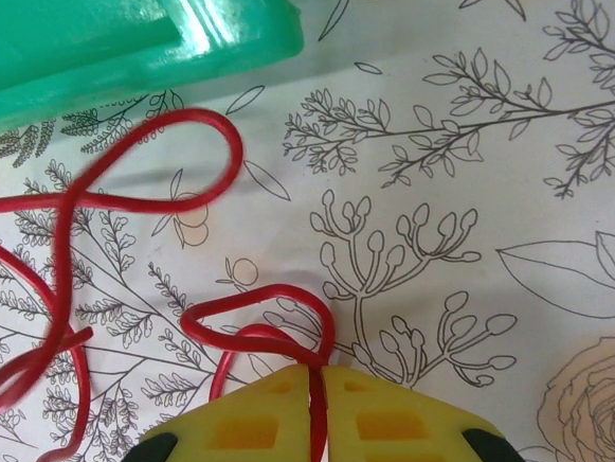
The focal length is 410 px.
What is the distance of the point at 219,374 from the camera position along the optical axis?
107 millimetres

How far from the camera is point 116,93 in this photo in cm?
6.8

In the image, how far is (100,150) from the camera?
108 millimetres

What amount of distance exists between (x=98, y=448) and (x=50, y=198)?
77 millimetres

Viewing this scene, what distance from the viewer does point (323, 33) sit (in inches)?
3.35

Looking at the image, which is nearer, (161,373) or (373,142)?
(373,142)

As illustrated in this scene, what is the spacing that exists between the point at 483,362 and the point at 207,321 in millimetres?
66

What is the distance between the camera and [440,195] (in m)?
0.084

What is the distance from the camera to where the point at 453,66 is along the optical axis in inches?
3.09

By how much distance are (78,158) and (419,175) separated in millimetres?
88

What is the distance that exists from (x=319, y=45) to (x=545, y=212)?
0.056 meters

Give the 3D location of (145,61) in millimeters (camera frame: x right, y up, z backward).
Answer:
(-24, 25, -60)

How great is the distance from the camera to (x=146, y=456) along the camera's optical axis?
0.058 m

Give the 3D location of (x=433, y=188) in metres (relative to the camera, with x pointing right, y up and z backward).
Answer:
(0.026, 0.009, -0.084)

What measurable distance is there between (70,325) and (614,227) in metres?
0.138

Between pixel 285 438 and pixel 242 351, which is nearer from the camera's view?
pixel 285 438

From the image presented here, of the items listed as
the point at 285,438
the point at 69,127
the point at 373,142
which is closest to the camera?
the point at 285,438

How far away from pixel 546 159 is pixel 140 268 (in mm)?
99

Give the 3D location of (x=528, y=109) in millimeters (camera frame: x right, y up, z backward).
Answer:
(41, 23, -76)

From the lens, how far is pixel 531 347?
0.083m

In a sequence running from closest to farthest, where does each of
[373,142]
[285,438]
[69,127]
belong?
[285,438], [373,142], [69,127]

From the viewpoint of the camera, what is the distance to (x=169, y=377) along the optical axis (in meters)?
0.114
